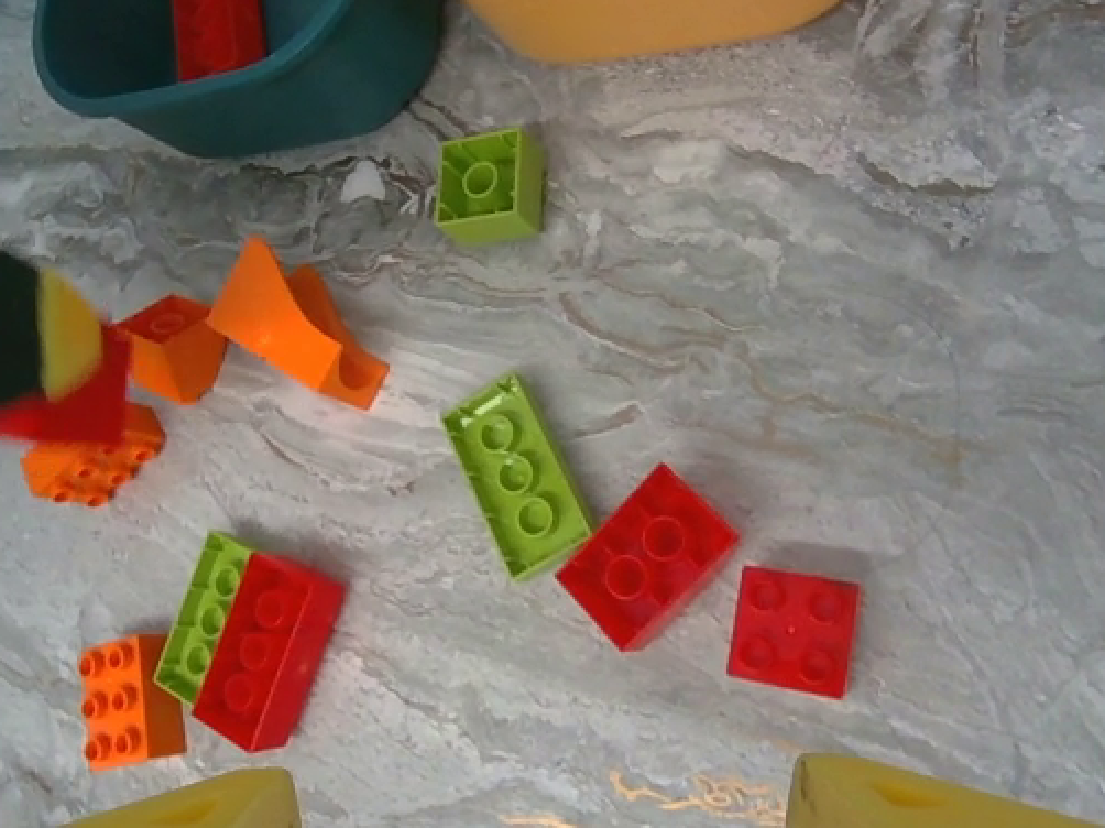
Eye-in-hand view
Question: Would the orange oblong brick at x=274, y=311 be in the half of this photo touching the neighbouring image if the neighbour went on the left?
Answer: yes

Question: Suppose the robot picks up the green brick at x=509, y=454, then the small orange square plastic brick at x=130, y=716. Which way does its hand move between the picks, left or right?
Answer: left

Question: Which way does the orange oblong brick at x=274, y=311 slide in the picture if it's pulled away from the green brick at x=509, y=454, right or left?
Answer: left

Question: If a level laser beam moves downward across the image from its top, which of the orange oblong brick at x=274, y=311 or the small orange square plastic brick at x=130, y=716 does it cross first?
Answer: the orange oblong brick

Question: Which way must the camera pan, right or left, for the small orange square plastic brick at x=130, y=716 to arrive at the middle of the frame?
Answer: left

